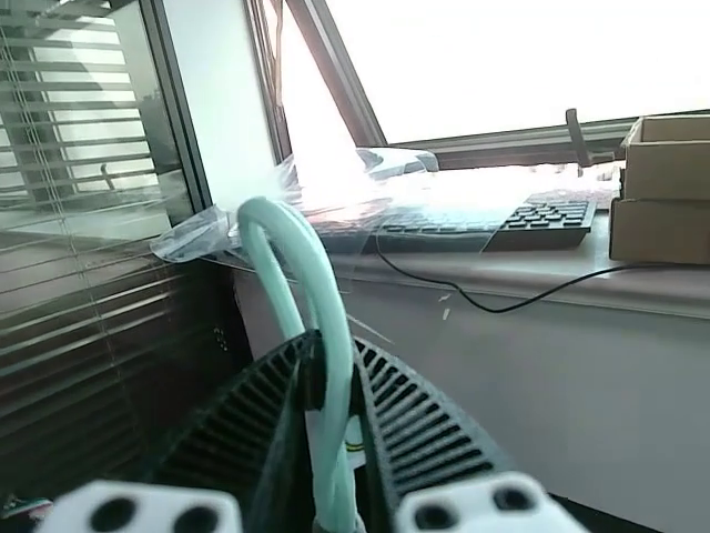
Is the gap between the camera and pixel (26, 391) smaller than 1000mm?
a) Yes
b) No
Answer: a
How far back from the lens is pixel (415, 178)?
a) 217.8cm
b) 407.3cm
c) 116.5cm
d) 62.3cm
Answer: d
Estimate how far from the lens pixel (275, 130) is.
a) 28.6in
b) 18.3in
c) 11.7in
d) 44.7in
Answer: a
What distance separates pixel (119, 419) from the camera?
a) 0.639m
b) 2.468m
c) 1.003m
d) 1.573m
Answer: a
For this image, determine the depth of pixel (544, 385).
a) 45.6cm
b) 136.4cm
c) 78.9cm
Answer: a
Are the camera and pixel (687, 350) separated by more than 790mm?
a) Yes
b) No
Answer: b
